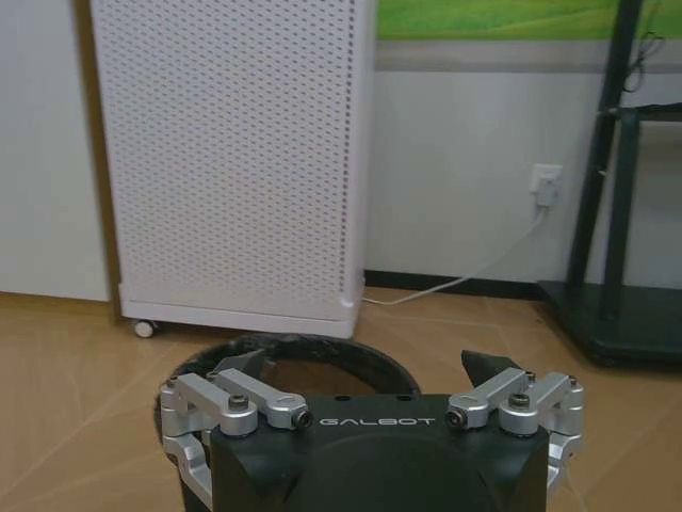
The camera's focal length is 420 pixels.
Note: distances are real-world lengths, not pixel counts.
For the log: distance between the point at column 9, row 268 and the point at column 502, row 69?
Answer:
56.5 in
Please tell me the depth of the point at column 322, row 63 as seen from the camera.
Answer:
31.1 in
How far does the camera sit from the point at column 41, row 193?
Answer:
38.7 in
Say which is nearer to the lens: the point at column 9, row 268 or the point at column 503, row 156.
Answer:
the point at column 9, row 268
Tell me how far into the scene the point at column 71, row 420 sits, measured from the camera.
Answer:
28.5 in
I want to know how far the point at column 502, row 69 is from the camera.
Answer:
47.5 in
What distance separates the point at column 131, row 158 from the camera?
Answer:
35.3 in
